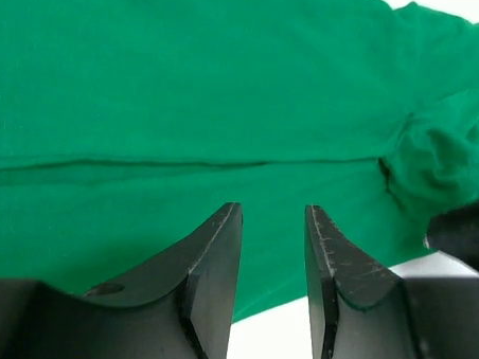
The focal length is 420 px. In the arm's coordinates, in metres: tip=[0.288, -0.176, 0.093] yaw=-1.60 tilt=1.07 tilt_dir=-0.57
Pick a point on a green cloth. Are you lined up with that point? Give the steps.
Green cloth: at (157, 73)
Going straight down, the gripper lands at: (168, 195)
Offset right in the image ≈ -0.006 m
Offset up in the image ≈ 0.060 m
Image right, in the arm's axes = (cos(yaw), sin(yaw)) = (cos(-1.60), sin(-1.60)) = (-0.029, -1.000)
Image up, in the arm's axes = (-sin(yaw), cos(yaw)) = (1.000, -0.029)
Move = offset right × image right + offset up × image up = -0.006 × (-0.029, -1.000) + 0.060 × (1.000, -0.029) = (0.060, 0.004) m
New position = tip + move = (0.288, -0.176) + (0.060, 0.004) = (0.348, -0.172) m
Length of the move = √(0.060² + 0.004²) = 0.060 m
Lined up (within 0.02 m)? 0.060 ≥ 0.02, so no
